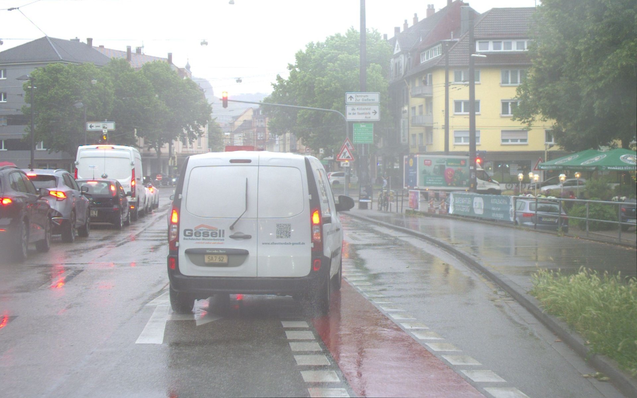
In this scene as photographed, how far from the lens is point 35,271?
58.0 feet

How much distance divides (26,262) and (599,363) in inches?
481

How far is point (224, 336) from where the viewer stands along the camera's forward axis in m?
11.5

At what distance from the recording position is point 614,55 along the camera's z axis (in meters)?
33.6

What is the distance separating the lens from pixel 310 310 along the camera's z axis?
11.7 m

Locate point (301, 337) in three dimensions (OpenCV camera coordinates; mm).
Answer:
(-144, 1404, 11237)

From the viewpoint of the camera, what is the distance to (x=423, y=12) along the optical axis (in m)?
57.2

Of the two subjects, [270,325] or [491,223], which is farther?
[491,223]

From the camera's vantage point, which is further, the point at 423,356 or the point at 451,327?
the point at 451,327

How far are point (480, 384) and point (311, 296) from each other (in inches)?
131

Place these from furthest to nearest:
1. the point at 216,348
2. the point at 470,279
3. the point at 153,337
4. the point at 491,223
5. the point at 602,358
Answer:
the point at 491,223
the point at 470,279
the point at 216,348
the point at 153,337
the point at 602,358

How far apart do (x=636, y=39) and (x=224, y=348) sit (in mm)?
25177

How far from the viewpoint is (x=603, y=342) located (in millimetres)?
9797

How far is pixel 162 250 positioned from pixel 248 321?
114 centimetres

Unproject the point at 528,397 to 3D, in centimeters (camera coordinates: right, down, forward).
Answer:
(149, 141, 796)

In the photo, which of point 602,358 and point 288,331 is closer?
point 602,358

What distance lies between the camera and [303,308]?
11.6 meters

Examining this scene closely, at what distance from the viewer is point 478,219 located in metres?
35.6

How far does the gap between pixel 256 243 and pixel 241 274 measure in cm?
35

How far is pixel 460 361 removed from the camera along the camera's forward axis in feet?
31.2

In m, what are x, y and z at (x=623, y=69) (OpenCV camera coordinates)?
(8.70, -3.53, 32.18)

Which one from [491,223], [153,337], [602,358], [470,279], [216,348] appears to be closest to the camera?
[602,358]

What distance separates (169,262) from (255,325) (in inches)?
42.6
